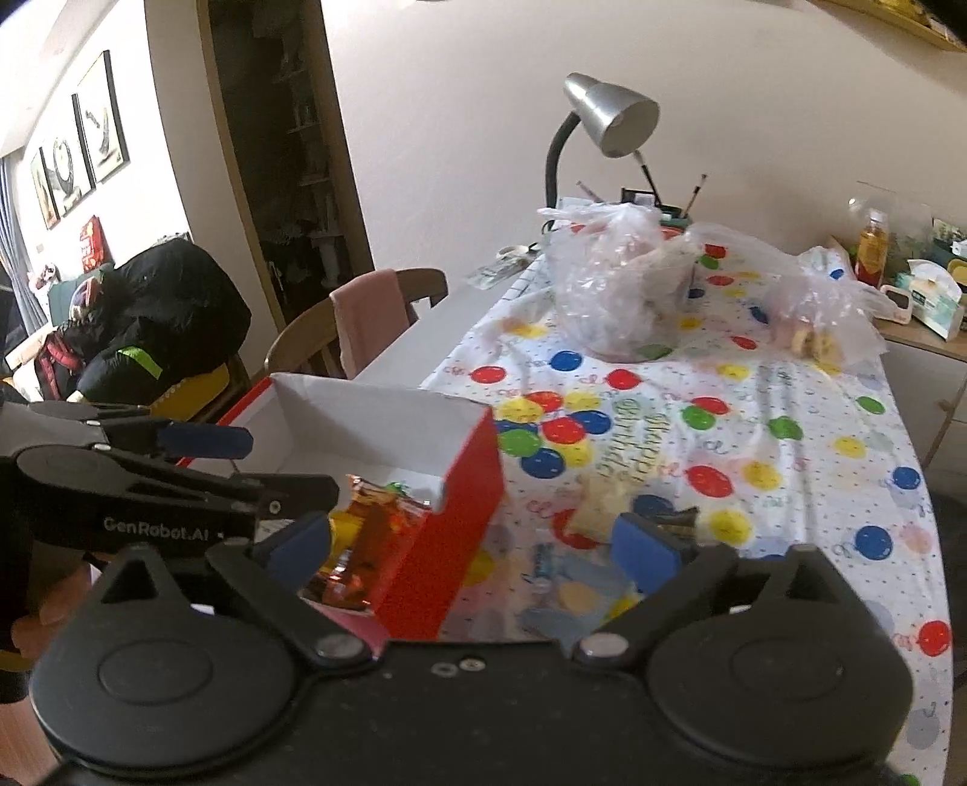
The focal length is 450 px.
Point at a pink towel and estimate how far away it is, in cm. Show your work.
Pixel: (370, 309)
Opposite edges: (337, 331), (406, 315)
Size in the image = √((406 - 337)² + (331 - 315)²) = 71 px
Real size ≈ 14.9 cm
Depth = focal length × real size / size in the image = 450 × 14.9 / 71 = 94.4 cm
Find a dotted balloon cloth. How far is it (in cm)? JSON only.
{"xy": [787, 451], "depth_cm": 41.2}
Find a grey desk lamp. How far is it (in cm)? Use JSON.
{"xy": [616, 115], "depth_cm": 57.3}
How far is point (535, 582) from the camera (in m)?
0.355
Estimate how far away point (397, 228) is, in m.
1.218
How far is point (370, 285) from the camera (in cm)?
87.7
